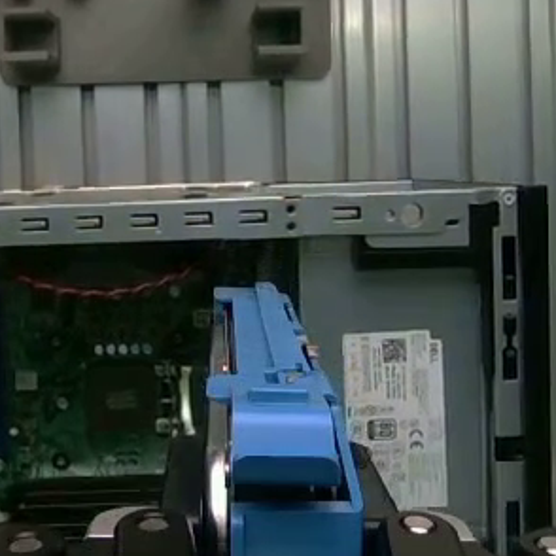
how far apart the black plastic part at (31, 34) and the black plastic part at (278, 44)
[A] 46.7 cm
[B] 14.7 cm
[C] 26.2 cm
[B]
